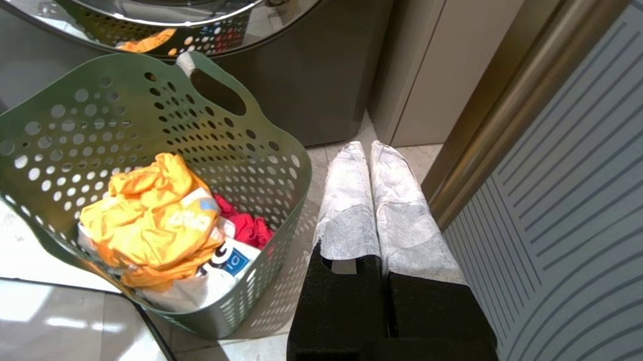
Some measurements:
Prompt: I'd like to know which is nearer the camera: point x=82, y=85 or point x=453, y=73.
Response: point x=82, y=85

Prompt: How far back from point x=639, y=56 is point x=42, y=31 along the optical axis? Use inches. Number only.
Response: 12.9

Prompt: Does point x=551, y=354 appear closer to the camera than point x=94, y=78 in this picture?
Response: yes

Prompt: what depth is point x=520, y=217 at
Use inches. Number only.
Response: 12.7

